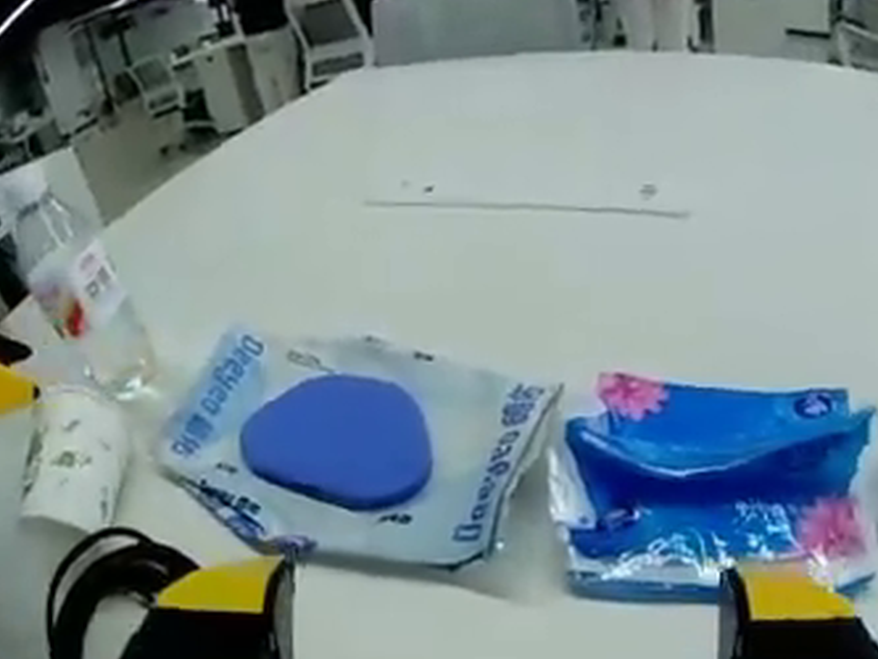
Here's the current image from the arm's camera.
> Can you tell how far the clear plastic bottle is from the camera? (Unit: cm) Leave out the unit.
26.8
